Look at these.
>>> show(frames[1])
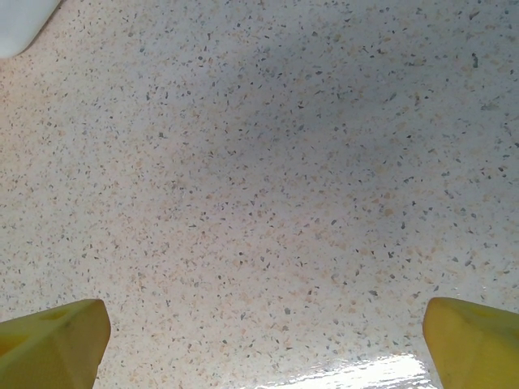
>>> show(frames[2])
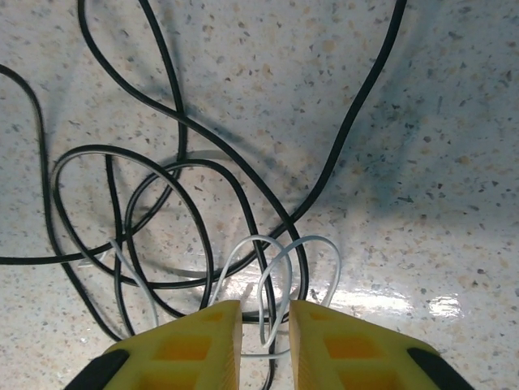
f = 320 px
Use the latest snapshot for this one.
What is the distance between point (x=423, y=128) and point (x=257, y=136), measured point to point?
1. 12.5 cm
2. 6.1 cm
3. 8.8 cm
2

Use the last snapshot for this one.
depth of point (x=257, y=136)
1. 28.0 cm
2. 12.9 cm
2

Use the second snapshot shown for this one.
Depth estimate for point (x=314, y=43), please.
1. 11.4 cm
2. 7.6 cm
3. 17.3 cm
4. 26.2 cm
1

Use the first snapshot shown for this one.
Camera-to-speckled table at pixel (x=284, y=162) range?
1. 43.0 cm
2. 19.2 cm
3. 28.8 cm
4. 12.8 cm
2

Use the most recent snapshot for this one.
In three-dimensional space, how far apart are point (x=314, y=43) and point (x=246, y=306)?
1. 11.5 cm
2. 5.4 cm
1

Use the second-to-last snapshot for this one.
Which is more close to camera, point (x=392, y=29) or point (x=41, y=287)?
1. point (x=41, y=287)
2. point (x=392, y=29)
2

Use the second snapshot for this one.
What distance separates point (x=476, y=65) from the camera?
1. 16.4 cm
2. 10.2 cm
2

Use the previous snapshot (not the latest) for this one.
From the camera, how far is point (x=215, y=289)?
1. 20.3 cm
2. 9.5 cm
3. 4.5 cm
1

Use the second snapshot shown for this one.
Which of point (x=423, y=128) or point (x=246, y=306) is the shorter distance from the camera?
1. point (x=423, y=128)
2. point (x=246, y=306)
1

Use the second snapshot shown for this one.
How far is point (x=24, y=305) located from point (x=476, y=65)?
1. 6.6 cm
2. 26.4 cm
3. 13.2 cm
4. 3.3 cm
2

